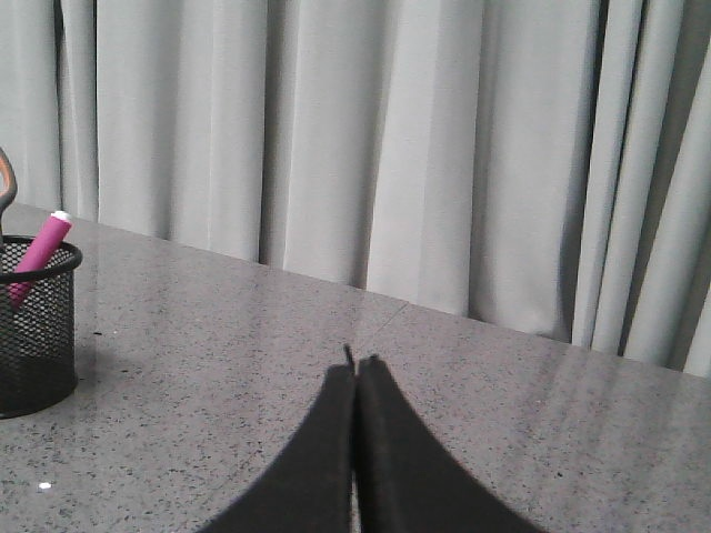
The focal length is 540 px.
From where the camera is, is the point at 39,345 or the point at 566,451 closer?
the point at 39,345

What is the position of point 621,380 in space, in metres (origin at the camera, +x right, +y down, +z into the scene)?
(0.244, 0.117, 0.511)

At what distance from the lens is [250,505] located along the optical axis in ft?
0.216

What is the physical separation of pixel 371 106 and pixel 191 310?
0.315 m

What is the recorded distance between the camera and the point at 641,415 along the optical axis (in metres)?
0.450

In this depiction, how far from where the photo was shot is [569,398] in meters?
0.465

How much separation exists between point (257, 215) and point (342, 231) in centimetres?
12.3

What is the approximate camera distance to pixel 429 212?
0.607 m

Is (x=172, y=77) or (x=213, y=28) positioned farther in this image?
(x=172, y=77)

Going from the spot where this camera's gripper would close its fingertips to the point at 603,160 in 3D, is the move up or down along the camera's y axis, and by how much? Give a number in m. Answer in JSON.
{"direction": "up", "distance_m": 0.127}

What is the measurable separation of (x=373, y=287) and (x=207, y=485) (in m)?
0.388

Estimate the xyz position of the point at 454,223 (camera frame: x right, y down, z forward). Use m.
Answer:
(0.107, -0.035, 0.607)

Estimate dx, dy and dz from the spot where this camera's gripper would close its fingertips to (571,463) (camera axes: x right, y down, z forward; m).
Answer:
(0.144, 0.110, 0.257)

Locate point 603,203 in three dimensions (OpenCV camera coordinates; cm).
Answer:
(24.8, -5.2, 55.7)

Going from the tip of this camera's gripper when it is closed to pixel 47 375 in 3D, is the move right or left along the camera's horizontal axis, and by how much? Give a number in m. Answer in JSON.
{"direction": "left", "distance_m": 0.205}

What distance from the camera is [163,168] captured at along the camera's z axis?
0.769 m

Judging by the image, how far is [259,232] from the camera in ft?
2.393

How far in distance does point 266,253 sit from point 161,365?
0.321 meters

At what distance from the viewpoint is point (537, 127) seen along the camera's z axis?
590 millimetres

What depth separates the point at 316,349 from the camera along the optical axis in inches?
19.40

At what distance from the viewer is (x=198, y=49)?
2.403 ft

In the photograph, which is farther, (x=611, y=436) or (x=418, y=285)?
(x=418, y=285)

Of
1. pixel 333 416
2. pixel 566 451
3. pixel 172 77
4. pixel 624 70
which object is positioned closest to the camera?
pixel 333 416

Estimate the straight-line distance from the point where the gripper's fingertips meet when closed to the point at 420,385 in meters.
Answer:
0.348

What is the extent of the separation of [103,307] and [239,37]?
0.352 metres

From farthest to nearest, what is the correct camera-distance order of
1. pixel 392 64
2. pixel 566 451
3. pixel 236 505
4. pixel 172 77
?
pixel 172 77
pixel 392 64
pixel 566 451
pixel 236 505

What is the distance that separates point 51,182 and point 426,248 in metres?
0.584
